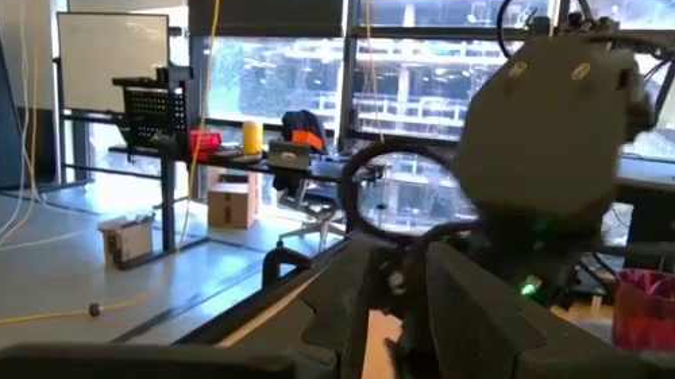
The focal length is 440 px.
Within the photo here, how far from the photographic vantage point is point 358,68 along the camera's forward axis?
10.846 ft

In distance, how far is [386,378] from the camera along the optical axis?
16.88 inches

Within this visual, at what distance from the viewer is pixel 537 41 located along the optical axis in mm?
184

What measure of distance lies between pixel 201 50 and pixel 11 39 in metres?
1.62

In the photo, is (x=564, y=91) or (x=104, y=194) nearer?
(x=564, y=91)

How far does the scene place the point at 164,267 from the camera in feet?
9.00

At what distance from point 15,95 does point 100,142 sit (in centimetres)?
81.7

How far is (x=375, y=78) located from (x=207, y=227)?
5.766ft

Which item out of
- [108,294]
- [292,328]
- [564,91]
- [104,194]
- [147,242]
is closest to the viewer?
[292,328]

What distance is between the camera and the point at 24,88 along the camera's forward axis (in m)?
3.77

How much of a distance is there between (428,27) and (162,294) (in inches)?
96.90

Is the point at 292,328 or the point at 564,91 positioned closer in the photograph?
the point at 292,328

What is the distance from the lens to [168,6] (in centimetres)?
360.6

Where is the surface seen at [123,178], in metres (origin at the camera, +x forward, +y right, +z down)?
(3.773, -1.810, -0.093)

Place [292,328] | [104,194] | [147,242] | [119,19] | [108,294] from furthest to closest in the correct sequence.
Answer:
[104,194] → [119,19] → [147,242] → [108,294] → [292,328]

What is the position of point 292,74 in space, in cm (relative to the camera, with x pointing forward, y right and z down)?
(345.8, -35.1, -90.7)

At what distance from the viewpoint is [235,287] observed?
2.53 metres

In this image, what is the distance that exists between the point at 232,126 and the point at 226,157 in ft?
4.66

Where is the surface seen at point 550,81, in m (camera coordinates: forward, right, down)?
(0.176, 0.088, -0.045)

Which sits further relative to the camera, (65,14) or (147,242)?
(65,14)

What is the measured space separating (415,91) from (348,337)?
3.27 m

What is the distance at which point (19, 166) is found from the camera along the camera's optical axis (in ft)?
12.50

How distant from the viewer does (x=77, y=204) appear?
12.458 feet
